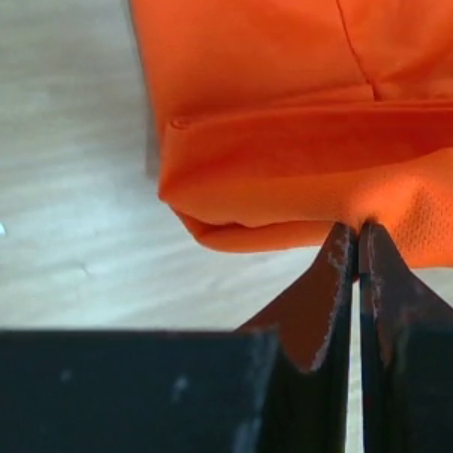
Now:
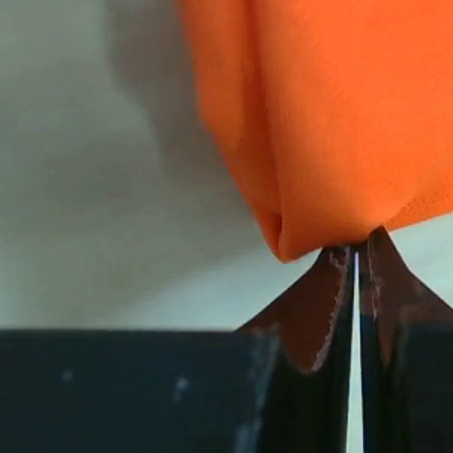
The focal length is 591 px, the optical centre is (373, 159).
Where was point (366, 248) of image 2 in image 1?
on the gripper
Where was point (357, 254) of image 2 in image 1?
on the gripper
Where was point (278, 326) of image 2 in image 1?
on the gripper
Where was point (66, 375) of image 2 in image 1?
on the gripper
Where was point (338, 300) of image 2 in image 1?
on the gripper
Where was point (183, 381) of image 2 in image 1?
on the gripper
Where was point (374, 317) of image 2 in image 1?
on the gripper
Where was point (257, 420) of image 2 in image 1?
on the gripper
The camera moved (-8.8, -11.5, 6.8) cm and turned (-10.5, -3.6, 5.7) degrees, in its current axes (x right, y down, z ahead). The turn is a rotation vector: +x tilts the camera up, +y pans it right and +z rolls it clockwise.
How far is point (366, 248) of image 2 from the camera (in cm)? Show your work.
In image 1: it moves with the camera, so can't triangulate
Depth ≈ 12.0 cm
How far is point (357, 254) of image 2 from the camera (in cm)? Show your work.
In image 1: it moves with the camera, so can't triangulate
Depth ≈ 11.9 cm
